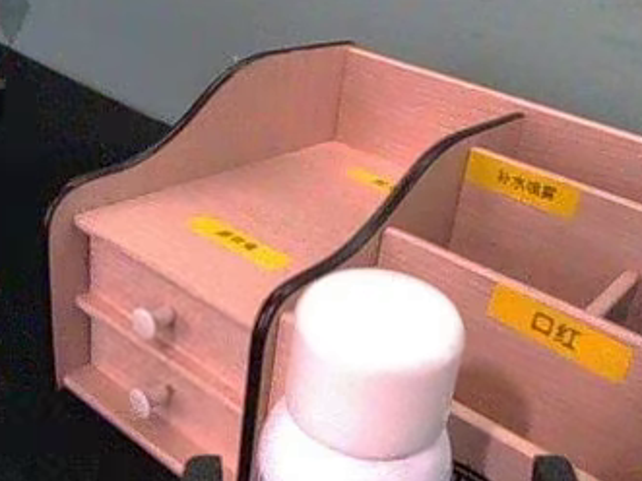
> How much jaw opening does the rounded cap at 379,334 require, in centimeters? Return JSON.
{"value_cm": 3.3}
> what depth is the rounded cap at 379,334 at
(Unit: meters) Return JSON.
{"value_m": 0.150}
